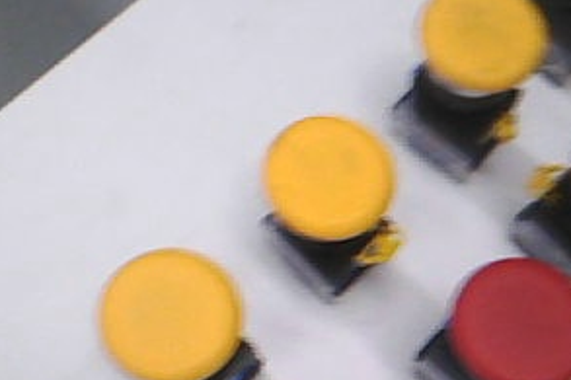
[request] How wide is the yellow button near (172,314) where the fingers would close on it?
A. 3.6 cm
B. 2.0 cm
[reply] A
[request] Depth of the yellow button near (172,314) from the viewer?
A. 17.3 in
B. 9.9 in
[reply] B
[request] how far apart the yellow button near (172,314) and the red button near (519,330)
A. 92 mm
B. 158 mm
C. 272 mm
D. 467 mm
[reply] A
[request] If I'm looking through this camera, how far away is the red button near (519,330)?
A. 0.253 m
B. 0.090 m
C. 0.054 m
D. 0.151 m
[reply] A
